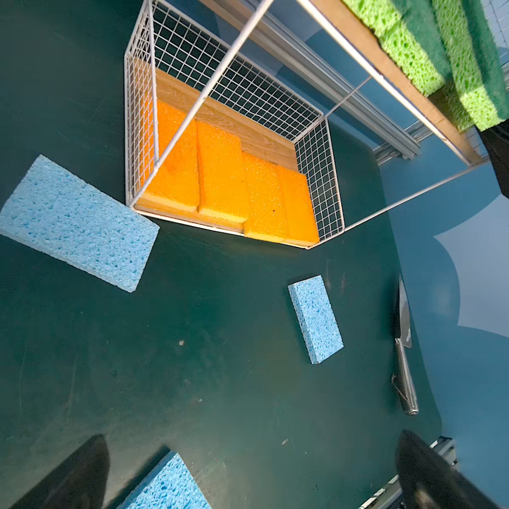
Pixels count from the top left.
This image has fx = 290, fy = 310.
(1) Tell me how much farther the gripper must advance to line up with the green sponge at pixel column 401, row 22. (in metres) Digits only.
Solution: 0.140
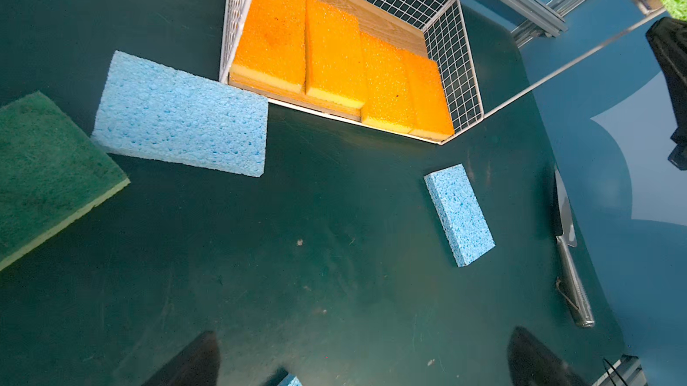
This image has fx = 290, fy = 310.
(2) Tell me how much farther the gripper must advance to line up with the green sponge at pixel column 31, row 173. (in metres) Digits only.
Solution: 0.094
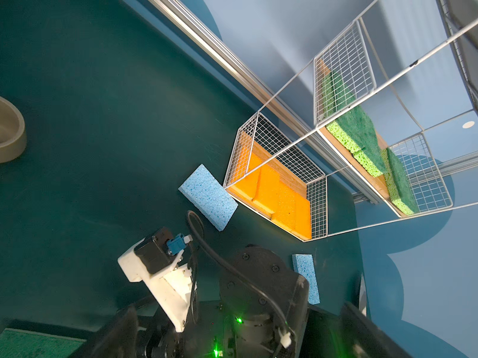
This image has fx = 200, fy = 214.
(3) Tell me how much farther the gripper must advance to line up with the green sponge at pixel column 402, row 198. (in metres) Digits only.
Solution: 0.248
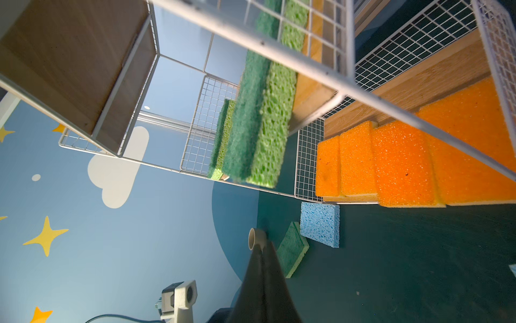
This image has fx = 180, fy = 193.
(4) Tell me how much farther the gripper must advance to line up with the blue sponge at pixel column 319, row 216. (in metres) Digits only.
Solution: 0.239
